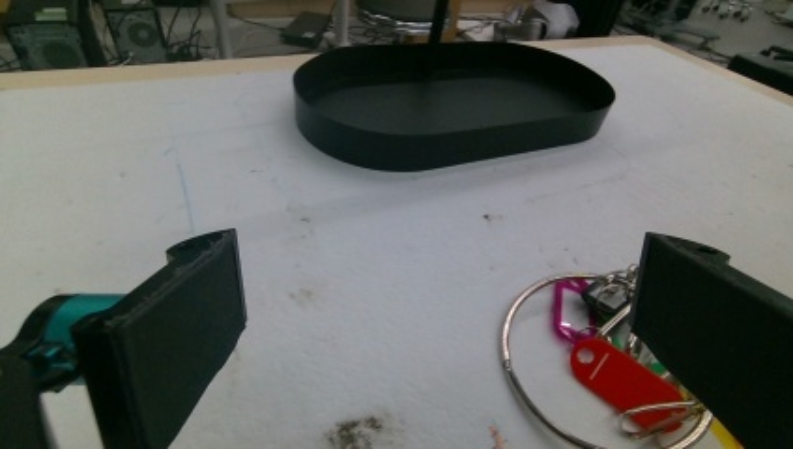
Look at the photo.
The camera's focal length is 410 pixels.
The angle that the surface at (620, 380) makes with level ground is 41°.
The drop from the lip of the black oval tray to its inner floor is 3 cm.
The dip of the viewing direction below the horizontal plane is 43°.
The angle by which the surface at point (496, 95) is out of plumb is 89°.
